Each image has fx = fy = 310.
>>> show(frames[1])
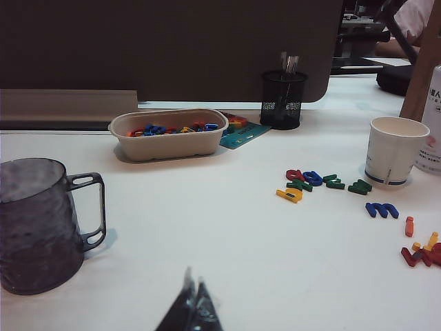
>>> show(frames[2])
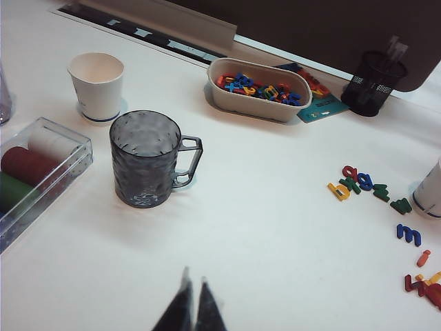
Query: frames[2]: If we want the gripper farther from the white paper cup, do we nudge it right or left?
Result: right
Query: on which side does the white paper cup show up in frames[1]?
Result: right
